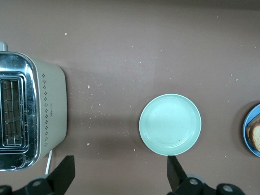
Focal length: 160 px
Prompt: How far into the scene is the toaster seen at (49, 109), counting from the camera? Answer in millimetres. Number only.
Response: 367

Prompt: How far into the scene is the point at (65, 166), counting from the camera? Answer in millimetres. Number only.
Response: 130

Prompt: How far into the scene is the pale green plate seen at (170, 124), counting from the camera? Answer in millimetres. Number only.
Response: 511

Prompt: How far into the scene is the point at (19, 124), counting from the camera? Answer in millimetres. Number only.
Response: 362

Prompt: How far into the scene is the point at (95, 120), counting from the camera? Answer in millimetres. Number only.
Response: 506

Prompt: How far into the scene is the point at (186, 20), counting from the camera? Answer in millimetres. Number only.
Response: 497

